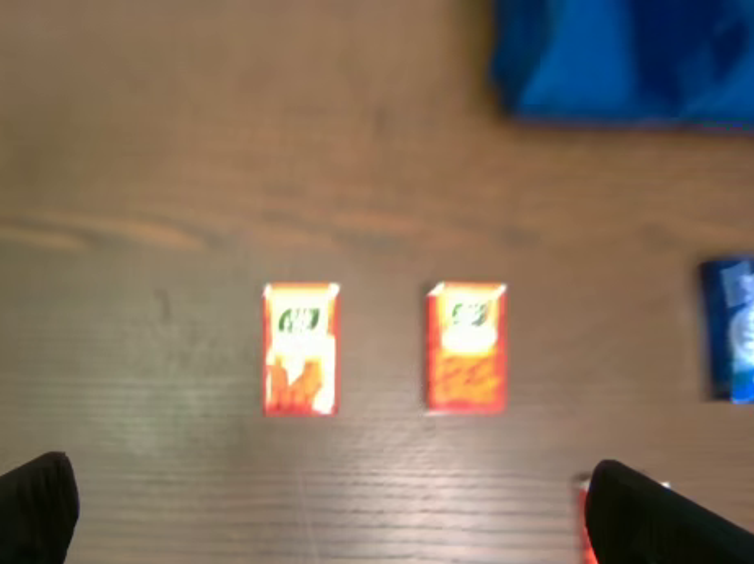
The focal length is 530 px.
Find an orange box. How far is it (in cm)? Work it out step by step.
Pixel: (301, 304)
Endpoints: (301, 284), (301, 414)
Apparent span = 414 - 284 = 130 px
Real span: about 6.5 cm
Depth = focal length * real span / apparent span = 530 * 6.5 / 130 = 26.5 cm
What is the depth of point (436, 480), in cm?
26.9
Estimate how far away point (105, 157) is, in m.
0.285
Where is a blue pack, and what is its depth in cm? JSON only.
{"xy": [749, 284], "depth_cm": 27.3}
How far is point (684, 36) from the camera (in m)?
0.281
